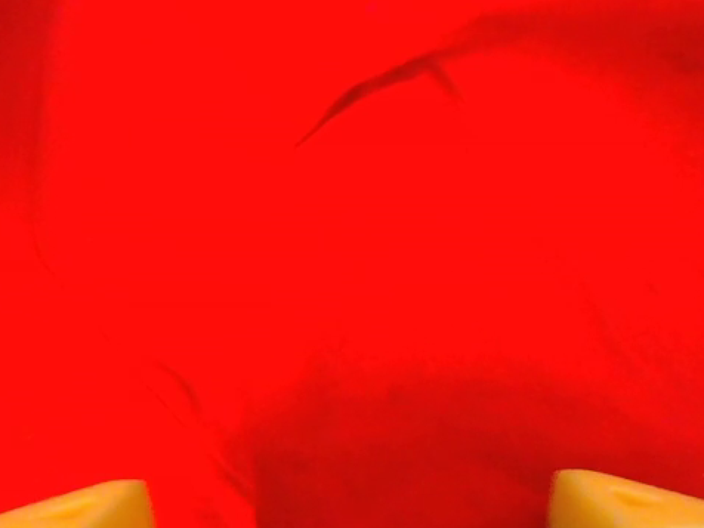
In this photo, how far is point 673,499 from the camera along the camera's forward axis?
0.254ft

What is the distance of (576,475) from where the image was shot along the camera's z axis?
8.6 cm

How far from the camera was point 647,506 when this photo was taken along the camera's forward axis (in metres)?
0.076

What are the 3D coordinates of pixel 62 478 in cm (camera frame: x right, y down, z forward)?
(-6.5, 4.8, 12.6)

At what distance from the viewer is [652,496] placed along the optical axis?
79mm

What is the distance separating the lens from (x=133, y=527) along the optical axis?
86mm

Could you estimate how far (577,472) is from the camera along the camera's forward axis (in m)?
0.087

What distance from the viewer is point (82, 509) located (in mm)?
79

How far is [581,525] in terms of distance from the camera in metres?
0.082

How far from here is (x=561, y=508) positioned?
9.0 centimetres
